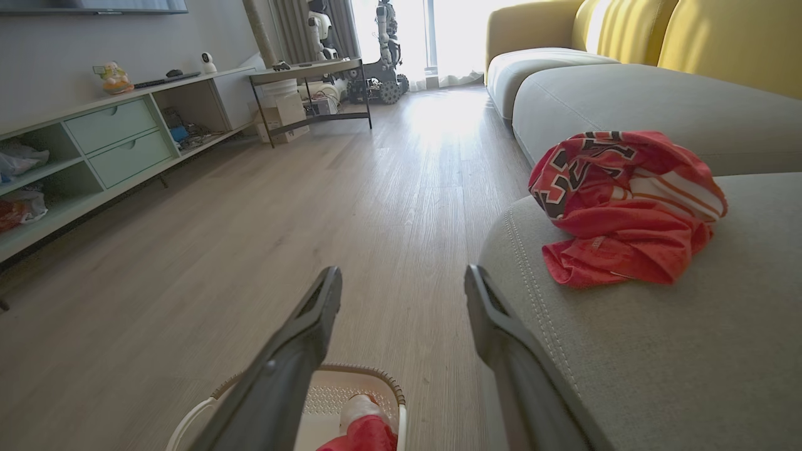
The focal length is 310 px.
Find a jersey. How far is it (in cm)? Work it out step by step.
Position in the image: (621, 200)
Edges: (624, 131), (632, 279)
Span in pixels = √((632 - 624)² + (279 - 131)²) = 148 px
True span ≈ 13.3 cm
Depth = focal length · true span / span in pixels = 310 · 13.3 / 148 = 27.9 cm
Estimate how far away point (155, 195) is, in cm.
180.8
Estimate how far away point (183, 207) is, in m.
1.581
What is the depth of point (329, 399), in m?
0.481
